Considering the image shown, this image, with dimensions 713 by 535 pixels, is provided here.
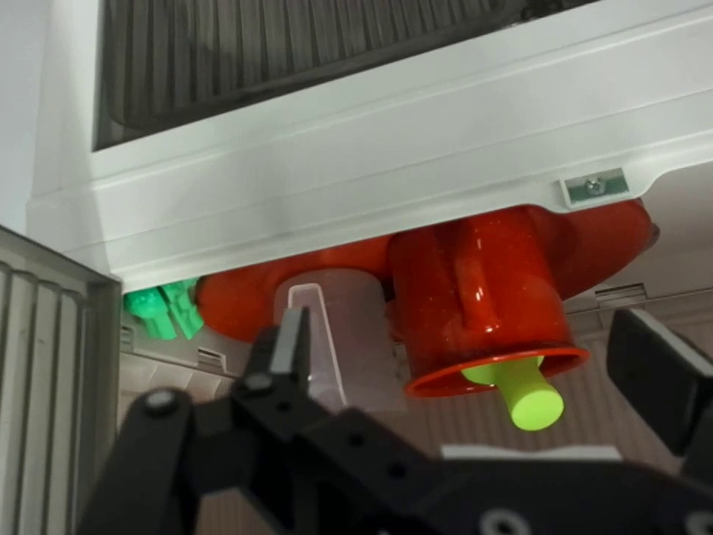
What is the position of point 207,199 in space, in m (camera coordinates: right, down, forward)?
(-0.060, -0.028, 0.221)

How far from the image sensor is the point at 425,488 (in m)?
0.08

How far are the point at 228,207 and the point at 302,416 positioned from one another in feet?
0.43

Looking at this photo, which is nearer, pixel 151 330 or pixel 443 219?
pixel 443 219

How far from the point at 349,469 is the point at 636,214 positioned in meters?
0.23

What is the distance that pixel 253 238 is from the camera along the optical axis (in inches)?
8.28

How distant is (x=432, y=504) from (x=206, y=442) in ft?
0.17

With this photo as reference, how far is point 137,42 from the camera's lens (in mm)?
270

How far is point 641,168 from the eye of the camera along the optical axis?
180mm

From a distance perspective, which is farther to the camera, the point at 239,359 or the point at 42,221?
the point at 239,359

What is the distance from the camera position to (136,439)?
9.5cm

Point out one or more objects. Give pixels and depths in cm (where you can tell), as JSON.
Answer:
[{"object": "handle", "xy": [474, 288], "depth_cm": 24.0}, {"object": "clear cup", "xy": [362, 326]}]

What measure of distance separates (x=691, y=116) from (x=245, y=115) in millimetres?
163

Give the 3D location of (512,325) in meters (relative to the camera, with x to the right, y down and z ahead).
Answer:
(0.066, 0.025, 0.232)

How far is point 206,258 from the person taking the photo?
0.22 metres

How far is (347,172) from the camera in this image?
206 millimetres

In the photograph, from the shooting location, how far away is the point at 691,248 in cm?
39.6
